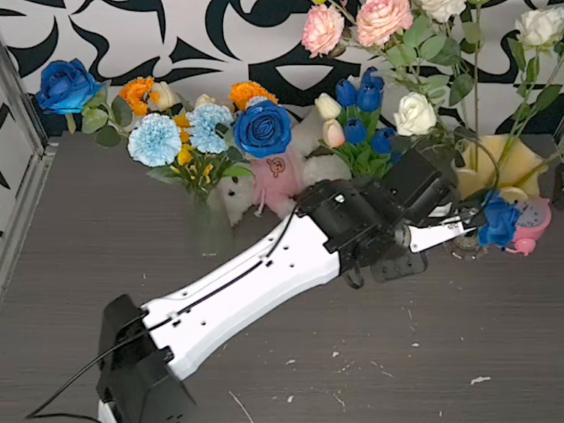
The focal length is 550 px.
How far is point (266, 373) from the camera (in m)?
0.906
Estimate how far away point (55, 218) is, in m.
1.100
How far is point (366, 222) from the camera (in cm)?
51.8
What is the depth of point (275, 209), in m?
1.070
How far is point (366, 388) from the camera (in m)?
0.888
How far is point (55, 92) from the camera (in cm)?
63.1
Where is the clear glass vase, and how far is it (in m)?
(208, 241), 1.004 m
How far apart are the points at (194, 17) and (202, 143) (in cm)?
41.8
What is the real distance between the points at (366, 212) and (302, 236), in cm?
6.6
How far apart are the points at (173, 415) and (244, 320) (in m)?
0.106
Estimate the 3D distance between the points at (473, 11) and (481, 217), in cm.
36.0
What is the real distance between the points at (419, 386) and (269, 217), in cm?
40.7
